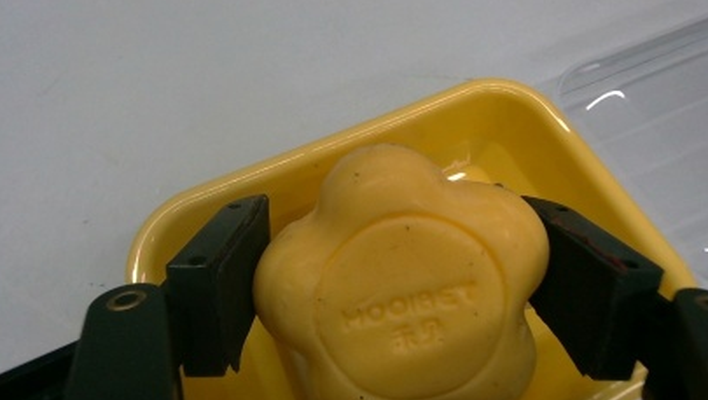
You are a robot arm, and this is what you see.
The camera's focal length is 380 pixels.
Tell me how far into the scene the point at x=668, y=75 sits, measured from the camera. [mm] 164 mm
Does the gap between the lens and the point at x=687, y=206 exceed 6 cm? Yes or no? Yes
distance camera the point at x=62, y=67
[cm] 16.7 cm
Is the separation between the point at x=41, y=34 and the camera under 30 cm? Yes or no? Yes
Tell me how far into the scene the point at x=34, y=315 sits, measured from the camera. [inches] 4.9 in
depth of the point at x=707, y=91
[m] 0.160 m
